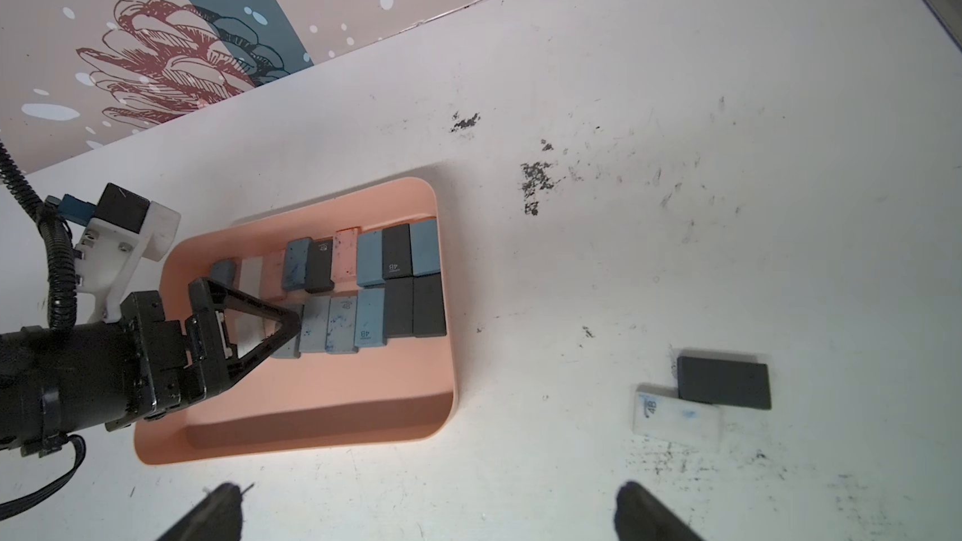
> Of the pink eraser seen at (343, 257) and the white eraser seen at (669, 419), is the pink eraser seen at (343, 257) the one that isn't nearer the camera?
yes
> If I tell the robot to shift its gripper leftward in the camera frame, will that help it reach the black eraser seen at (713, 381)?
no
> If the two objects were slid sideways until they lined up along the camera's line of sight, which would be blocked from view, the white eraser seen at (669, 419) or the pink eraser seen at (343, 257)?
the pink eraser
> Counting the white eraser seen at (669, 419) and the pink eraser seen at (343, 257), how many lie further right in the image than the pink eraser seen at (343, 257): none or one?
one
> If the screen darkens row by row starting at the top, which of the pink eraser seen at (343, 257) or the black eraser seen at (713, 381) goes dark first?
the pink eraser
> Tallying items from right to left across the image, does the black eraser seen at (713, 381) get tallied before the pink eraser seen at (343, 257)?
yes
